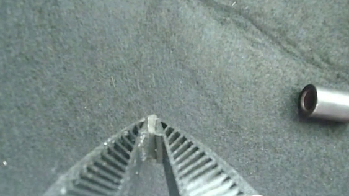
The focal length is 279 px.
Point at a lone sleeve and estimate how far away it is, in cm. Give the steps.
Position in the image: (338, 105)
Edge pixels: (335, 121), (339, 90)
Span in the image = √((339 - 335)² + (121 - 90)²) = 31 px
True span ≈ 1.6 cm
Depth = focal length × true span / span in the image = 279 × 1.6 / 31 = 14.4 cm
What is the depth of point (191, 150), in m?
0.104
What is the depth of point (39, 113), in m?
0.137
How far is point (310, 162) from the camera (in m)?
0.153
